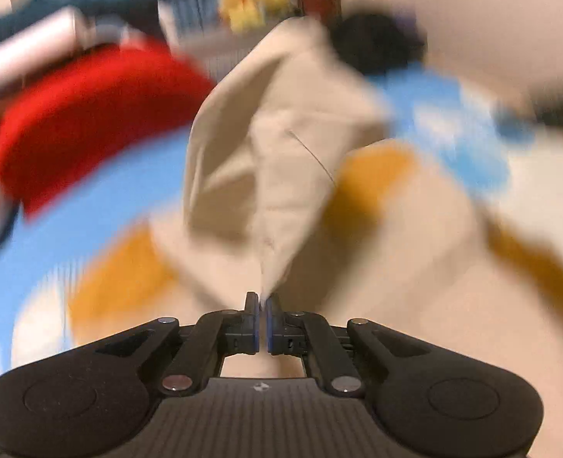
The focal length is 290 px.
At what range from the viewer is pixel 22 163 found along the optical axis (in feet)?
1.287

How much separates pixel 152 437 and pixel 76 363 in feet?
0.109

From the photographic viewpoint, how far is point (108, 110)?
468 mm

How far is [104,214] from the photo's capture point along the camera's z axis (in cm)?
45.4

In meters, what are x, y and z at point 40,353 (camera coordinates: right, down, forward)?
(-0.335, 0.176, 0.268)

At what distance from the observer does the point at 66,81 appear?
40.2cm

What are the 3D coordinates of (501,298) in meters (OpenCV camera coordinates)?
(0.261, 0.081, 0.260)

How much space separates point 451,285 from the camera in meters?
0.284

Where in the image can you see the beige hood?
(272, 156)

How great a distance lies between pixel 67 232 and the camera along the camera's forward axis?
0.433 meters

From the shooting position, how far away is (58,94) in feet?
1.251

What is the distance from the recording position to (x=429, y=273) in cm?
30.0

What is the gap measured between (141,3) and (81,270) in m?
0.673

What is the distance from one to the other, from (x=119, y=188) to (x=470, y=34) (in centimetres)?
152.9

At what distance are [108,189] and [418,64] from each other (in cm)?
106.2

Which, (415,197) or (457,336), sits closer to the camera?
(457,336)

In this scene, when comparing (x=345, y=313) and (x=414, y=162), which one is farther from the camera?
(x=414, y=162)

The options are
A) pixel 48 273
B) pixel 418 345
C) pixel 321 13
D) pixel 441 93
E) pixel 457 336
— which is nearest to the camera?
pixel 418 345
